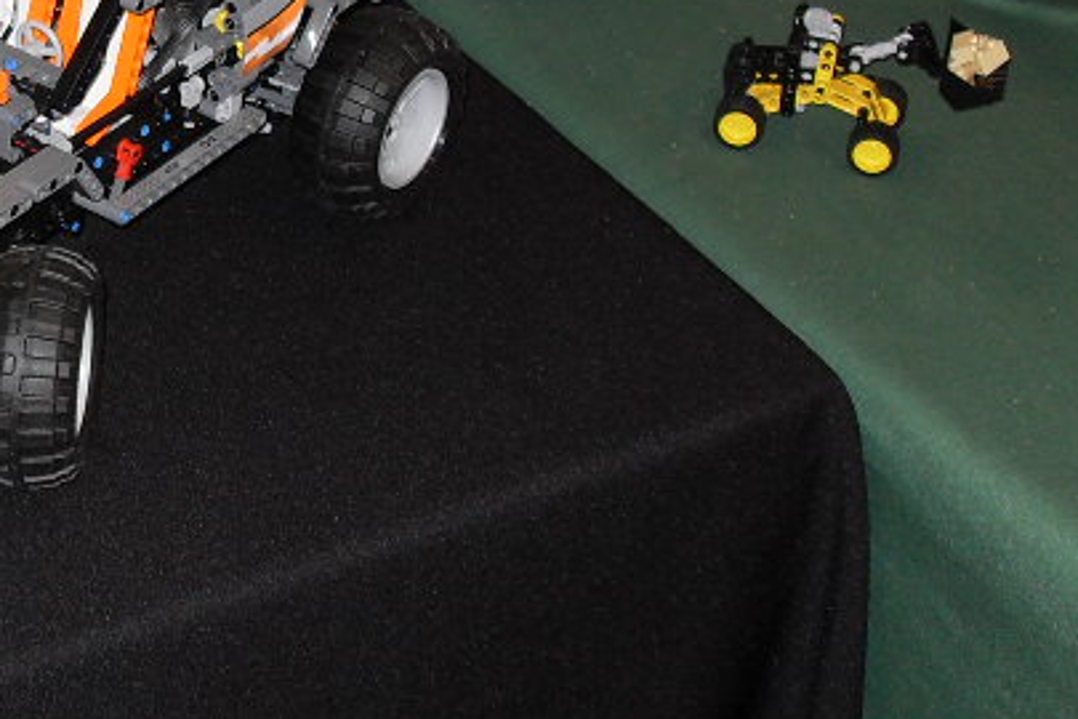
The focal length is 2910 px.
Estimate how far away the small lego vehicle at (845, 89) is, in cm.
135.4
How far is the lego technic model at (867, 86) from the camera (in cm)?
135.4
